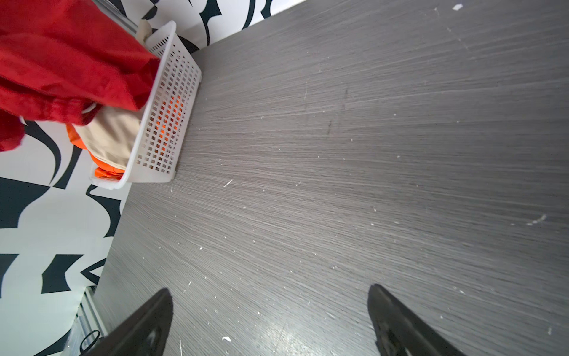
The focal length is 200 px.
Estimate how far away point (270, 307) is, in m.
0.247
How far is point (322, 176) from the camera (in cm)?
25.1
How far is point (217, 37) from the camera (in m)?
0.546
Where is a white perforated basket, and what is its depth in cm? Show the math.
Location: (151, 167)
Opposite edges: (128, 181), (185, 48)
Apparent size = sqrt((185 - 128)^2 + (181 - 48)^2) = 145 px
Real size ≈ 30.3 cm
Distance from the camera = focal length * real size / apparent size = 200 * 30.3 / 145 = 41.8 cm
